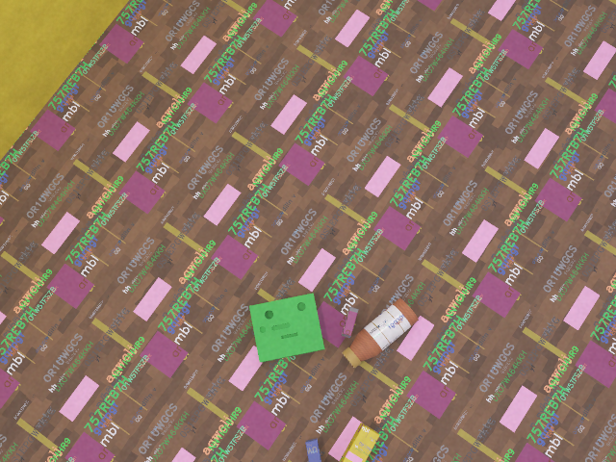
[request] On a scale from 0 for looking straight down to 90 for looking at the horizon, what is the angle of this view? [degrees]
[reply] 11°.
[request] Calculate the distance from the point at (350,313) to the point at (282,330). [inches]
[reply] 4.4 in.
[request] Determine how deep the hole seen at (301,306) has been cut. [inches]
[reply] 0.3 in.
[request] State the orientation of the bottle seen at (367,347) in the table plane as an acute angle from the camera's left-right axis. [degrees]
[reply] 40°.
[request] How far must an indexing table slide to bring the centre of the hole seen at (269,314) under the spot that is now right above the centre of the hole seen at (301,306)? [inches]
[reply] 2.0 in.
